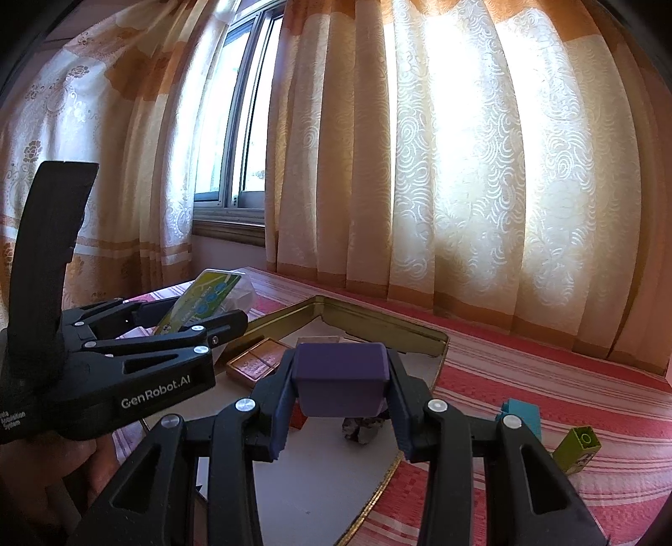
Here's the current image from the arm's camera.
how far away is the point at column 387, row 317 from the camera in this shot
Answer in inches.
13.1 inches
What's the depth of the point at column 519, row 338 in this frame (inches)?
15.5 inches
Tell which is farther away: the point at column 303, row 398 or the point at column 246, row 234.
The point at column 246, row 234
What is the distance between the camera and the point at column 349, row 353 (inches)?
4.0 inches
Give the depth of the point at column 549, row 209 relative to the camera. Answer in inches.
12.5 inches
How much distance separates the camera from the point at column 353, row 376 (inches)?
3.7 inches
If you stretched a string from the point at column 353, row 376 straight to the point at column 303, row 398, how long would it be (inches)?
1.0 inches
